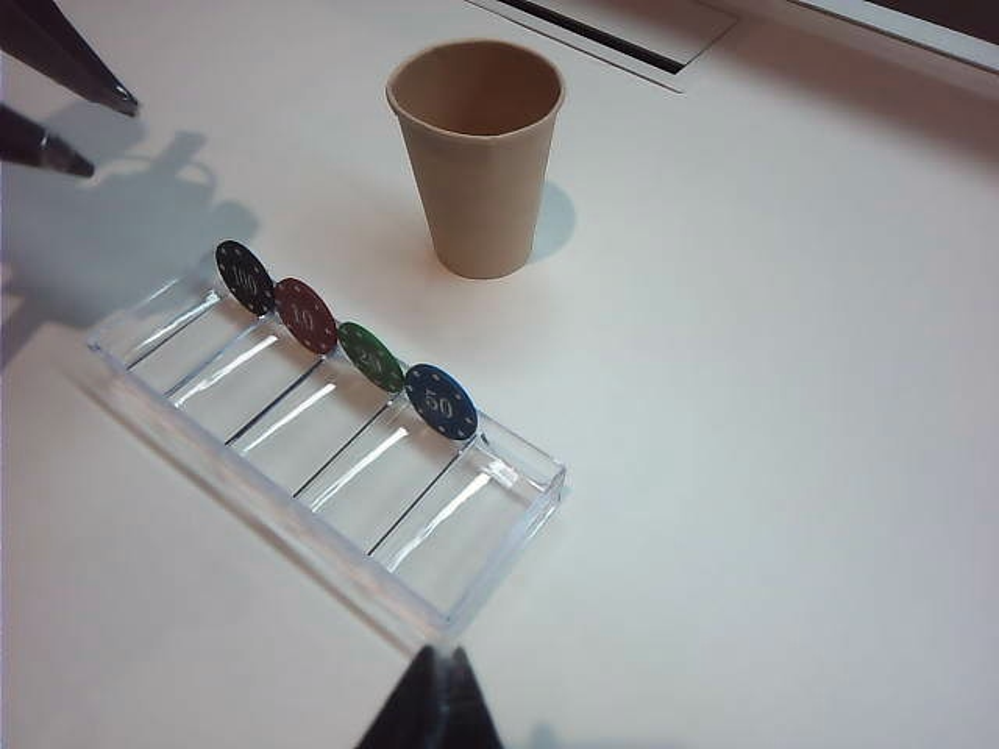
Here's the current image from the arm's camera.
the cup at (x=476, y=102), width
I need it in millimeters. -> 65 mm
